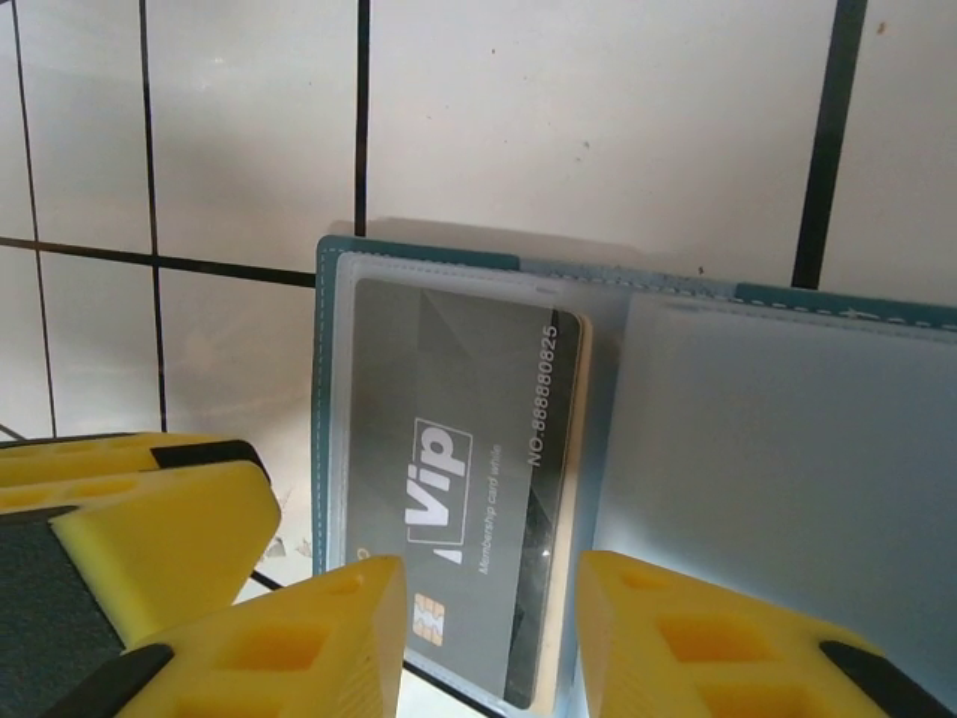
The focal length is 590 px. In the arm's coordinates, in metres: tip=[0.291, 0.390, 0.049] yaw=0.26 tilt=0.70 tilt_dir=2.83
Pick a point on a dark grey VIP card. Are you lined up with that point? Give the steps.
Dark grey VIP card: at (450, 406)
Where the gripper would land if lowered vertically: (565, 532)
Gap right in the image ≈ -0.025 m
Gap up in the image ≈ 0.022 m
Image right, in the arm's axes = (cos(yaw), sin(yaw)) = (cos(0.26), sin(0.26)) = (0.966, 0.257)
Image up, in the arm's axes = (-sin(yaw), cos(yaw)) = (-0.257, 0.966)
Move = gap right × image right + gap up × image up = -0.025 × (0.966, 0.257) + 0.022 × (-0.257, 0.966) = (-0.030, 0.015) m
Goal = tip + move = (0.291, 0.390) + (-0.030, 0.015) = (0.261, 0.405) m
Length of the move = √((-0.030)² + 0.015²) = 0.034 m
Lined up (within 0.02 m)? 0.034 ≥ 0.02, so no
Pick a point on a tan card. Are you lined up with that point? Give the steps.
Tan card: at (574, 434)
Where the gripper would land if lowered vertically: (565, 532)
Gap right in the image ≈ 0.002 m
Gap up in the image ≈ 0.019 m
Image right, in the arm's axes = (cos(yaw), sin(yaw)) = (cos(0.26), sin(0.26)) = (0.966, 0.257)
Image up, in the arm's axes = (-sin(yaw), cos(yaw)) = (-0.257, 0.966)
Move = gap right × image right + gap up × image up = 0.002 × (0.966, 0.257) + 0.019 × (-0.257, 0.966) = (-0.003, 0.019) m
Goal = tip + move = (0.291, 0.390) + (-0.003, 0.019) = (0.288, 0.409) m
Length of the move = √((-0.003)² + 0.019²) = 0.019 m
Lined up (within 0.02 m)? 0.019 < 0.02, so yes
